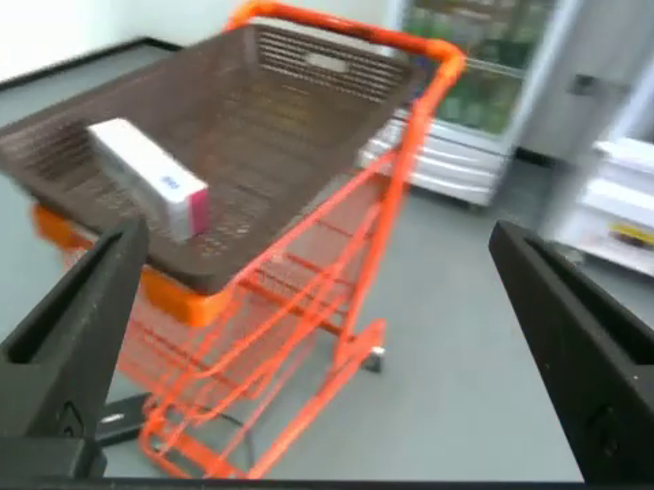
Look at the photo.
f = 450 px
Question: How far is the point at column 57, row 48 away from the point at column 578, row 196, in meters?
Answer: 2.866 m

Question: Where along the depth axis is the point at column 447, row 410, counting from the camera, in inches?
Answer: 47.5 in

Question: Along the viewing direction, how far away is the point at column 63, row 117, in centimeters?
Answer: 52.5 cm

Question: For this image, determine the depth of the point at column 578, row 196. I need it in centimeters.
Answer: 149.1 cm

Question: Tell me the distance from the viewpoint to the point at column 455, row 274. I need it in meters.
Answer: 1.578 m

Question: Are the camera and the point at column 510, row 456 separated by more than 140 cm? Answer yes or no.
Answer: no

